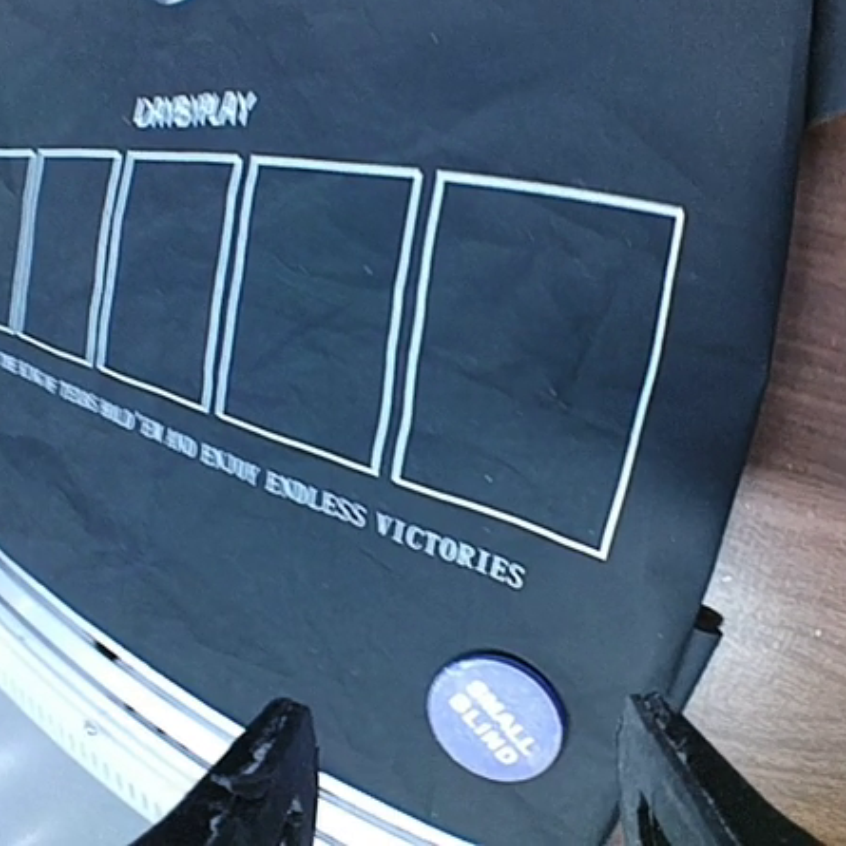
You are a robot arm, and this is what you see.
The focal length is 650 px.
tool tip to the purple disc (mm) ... 109
